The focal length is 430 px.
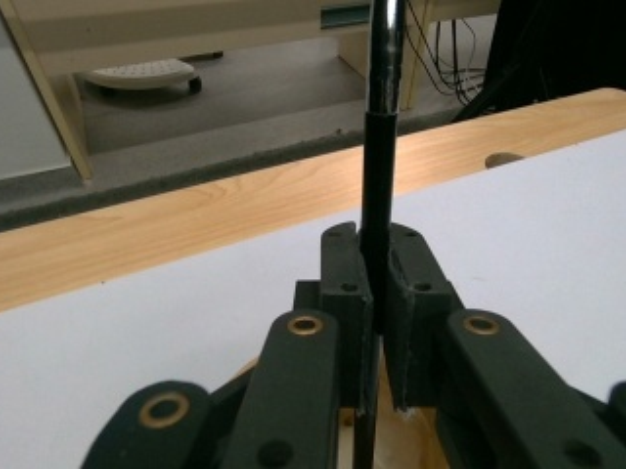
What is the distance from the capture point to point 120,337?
23.2 centimetres

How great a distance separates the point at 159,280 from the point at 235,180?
0.129 meters

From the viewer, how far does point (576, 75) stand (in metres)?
1.219

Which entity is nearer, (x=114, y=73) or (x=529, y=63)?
(x=529, y=63)

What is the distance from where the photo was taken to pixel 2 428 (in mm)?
198

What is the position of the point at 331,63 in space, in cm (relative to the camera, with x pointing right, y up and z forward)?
(8.5, 78.0, 193.1)

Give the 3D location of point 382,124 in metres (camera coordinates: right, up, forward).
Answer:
(0.013, 0.021, 0.078)

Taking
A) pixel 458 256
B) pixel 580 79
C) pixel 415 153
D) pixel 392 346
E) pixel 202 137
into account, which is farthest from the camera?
pixel 202 137

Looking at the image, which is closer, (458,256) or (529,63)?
(458,256)

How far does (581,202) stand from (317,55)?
1.864m

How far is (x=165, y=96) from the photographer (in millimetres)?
1684

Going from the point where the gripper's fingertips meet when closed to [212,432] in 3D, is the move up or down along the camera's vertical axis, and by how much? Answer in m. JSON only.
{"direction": "down", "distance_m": 0.020}

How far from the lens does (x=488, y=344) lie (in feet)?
0.211

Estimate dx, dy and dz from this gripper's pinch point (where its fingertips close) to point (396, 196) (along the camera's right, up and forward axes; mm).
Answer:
(50, 36, 207)

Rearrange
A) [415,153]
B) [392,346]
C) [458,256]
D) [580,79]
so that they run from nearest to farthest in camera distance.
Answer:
[392,346] < [458,256] < [415,153] < [580,79]

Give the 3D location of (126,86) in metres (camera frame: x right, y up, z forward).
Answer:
(-0.682, 0.540, 1.565)

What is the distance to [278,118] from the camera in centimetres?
157.9

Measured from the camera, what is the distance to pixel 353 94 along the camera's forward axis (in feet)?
5.649

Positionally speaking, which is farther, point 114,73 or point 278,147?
point 114,73

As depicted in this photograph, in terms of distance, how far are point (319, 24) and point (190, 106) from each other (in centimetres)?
60.2

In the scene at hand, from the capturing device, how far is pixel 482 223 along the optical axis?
0.300 metres

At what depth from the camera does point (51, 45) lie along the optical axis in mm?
1057

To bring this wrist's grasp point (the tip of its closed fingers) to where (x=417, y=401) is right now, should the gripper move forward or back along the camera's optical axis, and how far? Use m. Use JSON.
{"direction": "back", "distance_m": 0.031}

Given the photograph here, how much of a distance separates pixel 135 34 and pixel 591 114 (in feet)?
3.577

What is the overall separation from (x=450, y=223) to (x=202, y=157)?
1.216m

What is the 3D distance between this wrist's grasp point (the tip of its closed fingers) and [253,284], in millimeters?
155

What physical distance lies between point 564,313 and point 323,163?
0.735ft
